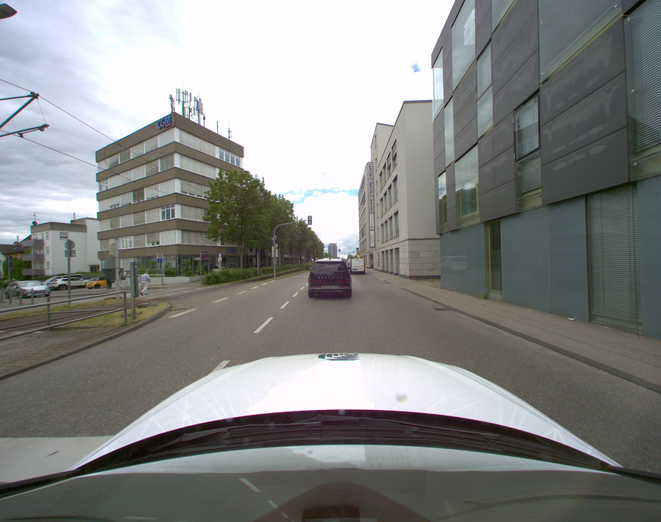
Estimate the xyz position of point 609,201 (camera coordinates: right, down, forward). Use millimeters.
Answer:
(5893, -1238, 5319)

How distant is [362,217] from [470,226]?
1989 inches

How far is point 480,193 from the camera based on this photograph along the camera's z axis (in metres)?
9.72

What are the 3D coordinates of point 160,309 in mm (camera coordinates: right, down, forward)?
(-6010, 1691, 8525)

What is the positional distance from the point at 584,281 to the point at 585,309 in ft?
2.15

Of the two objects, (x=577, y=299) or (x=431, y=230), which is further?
(x=431, y=230)

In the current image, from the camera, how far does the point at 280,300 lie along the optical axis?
1042 centimetres

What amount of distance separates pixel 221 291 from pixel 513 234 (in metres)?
15.2

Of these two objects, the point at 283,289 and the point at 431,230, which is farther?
the point at 431,230

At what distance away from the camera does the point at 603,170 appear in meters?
5.22

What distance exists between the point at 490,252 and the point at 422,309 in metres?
4.04

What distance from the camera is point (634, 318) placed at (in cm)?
490

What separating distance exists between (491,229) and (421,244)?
34.8ft

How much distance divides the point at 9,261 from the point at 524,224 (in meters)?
91.1

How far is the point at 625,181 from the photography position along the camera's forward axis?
4825 millimetres

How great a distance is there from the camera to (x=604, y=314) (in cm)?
541

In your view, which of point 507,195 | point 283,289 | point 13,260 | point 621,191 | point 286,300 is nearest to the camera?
point 621,191

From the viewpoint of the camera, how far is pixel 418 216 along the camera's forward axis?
66.9 feet

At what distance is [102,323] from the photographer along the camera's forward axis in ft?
22.4

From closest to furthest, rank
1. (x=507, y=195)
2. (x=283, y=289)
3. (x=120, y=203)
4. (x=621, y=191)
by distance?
1. (x=621, y=191)
2. (x=507, y=195)
3. (x=283, y=289)
4. (x=120, y=203)

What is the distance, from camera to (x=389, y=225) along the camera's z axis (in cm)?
2834

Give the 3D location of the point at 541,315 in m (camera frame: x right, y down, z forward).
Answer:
(5.40, 1.46, 6.47)

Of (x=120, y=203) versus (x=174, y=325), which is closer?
(x=174, y=325)
